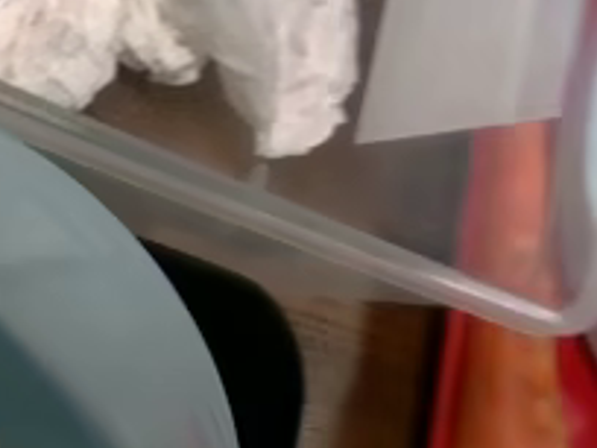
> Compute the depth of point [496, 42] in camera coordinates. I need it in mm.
229 mm.
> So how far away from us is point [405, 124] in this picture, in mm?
243 mm.
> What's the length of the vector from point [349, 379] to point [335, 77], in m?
0.089 m.
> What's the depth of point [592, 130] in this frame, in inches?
7.9 in.
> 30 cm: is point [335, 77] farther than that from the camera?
No.
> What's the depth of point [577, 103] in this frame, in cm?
20.7 cm.
